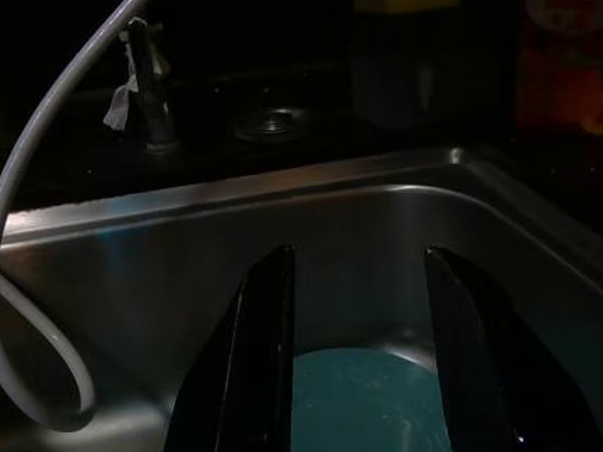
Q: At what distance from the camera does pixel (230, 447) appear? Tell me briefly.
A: 67 millimetres.
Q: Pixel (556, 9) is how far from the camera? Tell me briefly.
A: 430 millimetres, roughly.
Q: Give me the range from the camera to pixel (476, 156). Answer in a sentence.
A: Its depth is about 492 millimetres.
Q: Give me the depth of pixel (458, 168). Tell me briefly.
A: Looks like 497 millimetres.
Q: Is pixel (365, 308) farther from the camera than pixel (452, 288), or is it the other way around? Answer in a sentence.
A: Pixel (365, 308) is further away.
